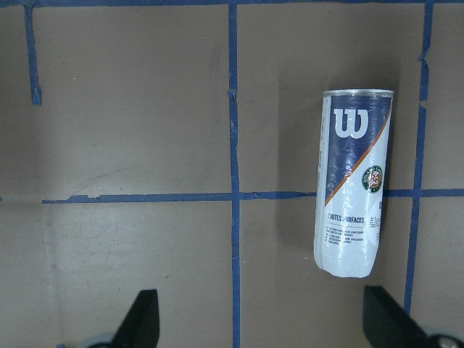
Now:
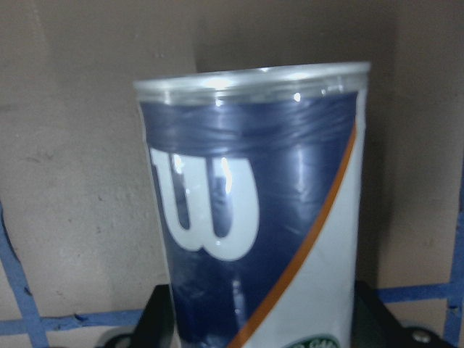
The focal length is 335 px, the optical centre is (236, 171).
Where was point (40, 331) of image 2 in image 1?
[238, 199]
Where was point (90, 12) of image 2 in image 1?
[289, 70]
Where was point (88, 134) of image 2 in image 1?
[278, 113]
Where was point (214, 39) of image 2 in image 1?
[329, 83]
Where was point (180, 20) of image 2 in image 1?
[319, 76]
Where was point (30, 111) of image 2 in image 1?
[259, 103]
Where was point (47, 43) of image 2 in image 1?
[271, 79]
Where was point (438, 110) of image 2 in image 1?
[408, 115]
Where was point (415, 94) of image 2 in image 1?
[399, 108]
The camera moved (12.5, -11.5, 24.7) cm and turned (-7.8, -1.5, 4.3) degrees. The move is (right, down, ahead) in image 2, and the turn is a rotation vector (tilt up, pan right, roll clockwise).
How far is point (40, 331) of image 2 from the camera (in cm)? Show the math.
Match in image 1: (238, 199)
Lens distortion: small
Without the rotation = (238, 199) rotated by (7.8, 1.5, -4.3) degrees = (247, 153)
Disparity in x = 247 - 40 = 207 px
Pixels from centre = 247 - 236 = 11 px
Depth = (focal length * move right - pixels from centre * move ahead) / disparity = (335 * 12.5 - 11 * 24.7) / 207 = (4187.5 - 271.7) / 207 = 3915.8 / 207 = 18.9 cm
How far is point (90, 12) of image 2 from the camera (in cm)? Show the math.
Match in image 1: (289, 70)
Lens distortion: small
Without the rotation = (289, 70) rotated by (7.8, 1.5, -4.3) degrees = (291, 13)
Disparity in x = 291 - 90 = 201 px
Pixels from centre = 291 - 236 = 55 px
Depth = (focal length * move right - pixels from centre * move ahead) / disparity = (335 * 12.5 - 55 * 24.7) / 201 = (4187.5 - 1358.5) / 201 = 2829 / 201 = 14.1 cm
